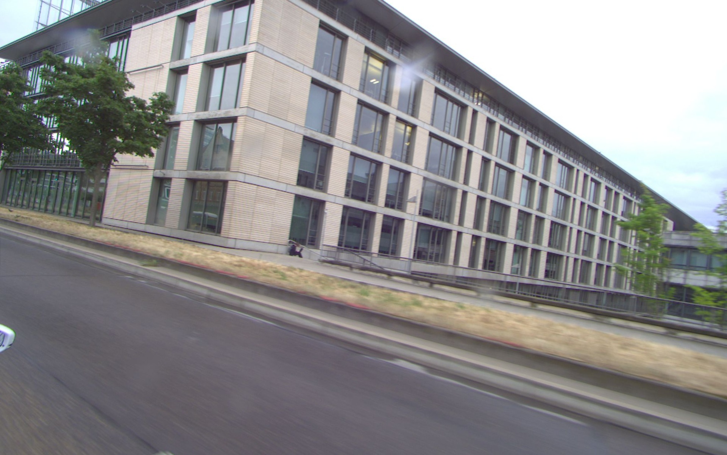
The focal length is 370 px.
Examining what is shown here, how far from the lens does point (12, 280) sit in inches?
255

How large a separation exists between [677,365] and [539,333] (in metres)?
1.88

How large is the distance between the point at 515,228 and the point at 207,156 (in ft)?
101

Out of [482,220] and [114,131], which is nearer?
[114,131]

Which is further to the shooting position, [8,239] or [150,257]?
[8,239]

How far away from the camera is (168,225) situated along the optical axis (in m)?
24.3

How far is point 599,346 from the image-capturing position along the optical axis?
20.3 ft

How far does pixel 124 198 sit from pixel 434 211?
2411 cm

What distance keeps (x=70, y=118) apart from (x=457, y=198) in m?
27.5

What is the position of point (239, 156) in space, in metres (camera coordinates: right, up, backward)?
(-7.16, 4.45, -21.37)

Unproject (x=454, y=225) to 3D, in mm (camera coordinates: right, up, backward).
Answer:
(7995, 1025, -33515)

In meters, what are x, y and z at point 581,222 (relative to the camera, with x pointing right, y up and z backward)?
(29.25, 2.02, -50.55)

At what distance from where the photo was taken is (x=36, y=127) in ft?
94.1

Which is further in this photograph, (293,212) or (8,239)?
(293,212)

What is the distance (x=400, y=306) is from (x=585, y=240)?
5348 centimetres

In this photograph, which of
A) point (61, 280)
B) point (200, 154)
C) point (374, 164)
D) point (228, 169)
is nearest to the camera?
point (61, 280)

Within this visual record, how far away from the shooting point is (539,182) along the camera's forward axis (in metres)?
42.4

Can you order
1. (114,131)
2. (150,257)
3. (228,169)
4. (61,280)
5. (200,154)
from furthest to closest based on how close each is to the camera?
(200,154) > (228,169) > (114,131) > (150,257) > (61,280)

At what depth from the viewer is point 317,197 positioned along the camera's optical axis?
24.6 metres

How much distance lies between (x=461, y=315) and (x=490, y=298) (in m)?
7.16

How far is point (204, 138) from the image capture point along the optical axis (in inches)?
955

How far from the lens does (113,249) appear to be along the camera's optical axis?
395 inches

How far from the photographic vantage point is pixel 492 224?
38.0 meters
